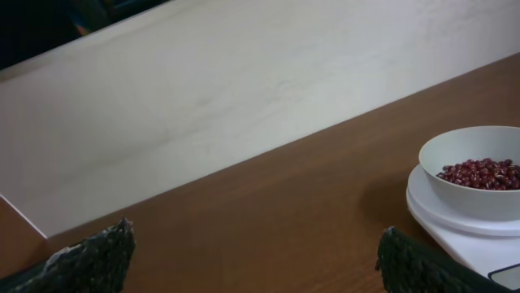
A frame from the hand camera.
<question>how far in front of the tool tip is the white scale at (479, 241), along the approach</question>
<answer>12.2 centimetres.</answer>
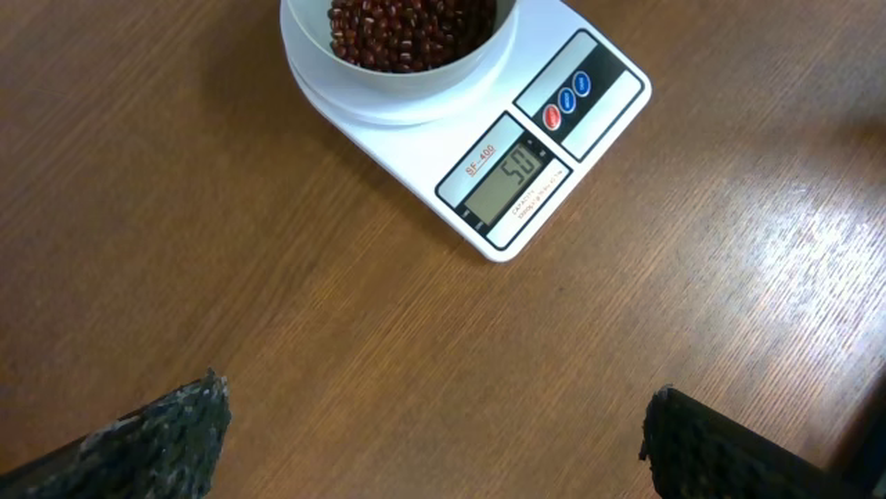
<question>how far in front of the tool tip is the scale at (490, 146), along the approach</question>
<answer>20.3 centimetres.</answer>
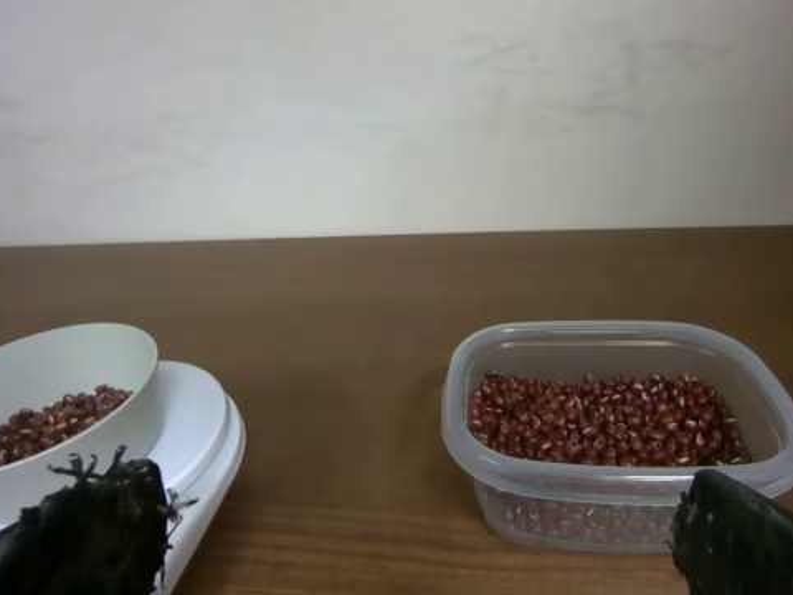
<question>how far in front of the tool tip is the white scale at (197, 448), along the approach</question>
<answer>16.2 centimetres.</answer>
